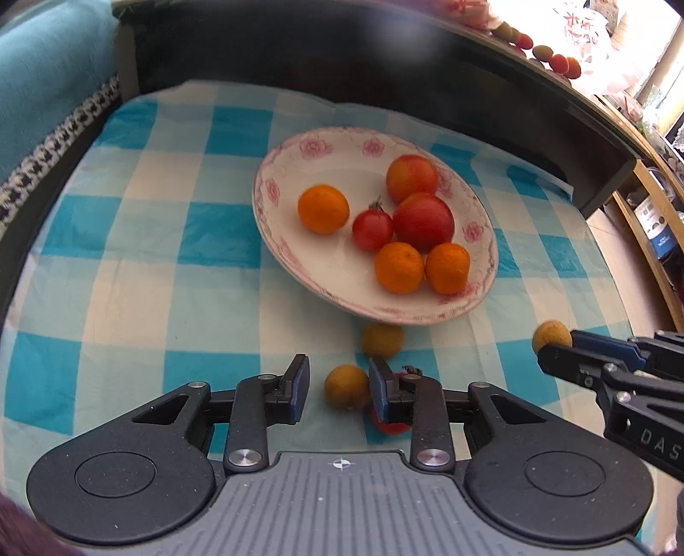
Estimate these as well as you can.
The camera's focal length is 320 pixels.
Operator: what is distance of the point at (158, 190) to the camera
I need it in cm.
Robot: 21.0cm
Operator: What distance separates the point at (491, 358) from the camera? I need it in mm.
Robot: 213mm
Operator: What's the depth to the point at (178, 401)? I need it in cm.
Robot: 8.6cm
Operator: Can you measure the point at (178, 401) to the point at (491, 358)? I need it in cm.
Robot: 20.7cm
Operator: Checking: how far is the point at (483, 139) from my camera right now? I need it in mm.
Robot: 308mm
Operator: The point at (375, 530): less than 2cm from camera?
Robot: no
